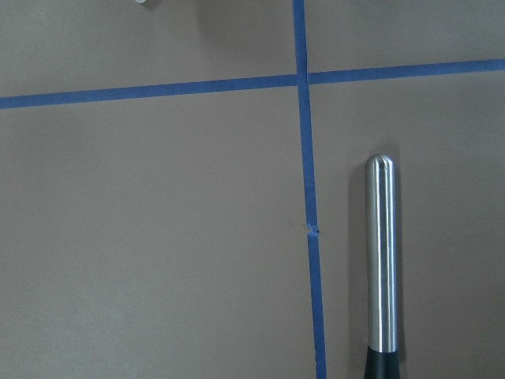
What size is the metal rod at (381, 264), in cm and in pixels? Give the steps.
True span ≈ 17.5 cm
Edges: (379, 155), (383, 351)
Span in pixels = √((383 − 379)² + (351 − 155)²) = 196 px
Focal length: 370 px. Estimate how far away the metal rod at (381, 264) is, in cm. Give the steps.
Depth = focal length × true span / span in pixels = 370 × 17.5 / 196 = 33.0 cm
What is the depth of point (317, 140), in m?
0.329
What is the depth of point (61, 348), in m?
0.347
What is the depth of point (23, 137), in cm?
32.7
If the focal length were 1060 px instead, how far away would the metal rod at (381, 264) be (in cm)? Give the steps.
Depth = focal length × true span / span in pixels = 1060 × 17.5 / 196 = 94.6 cm
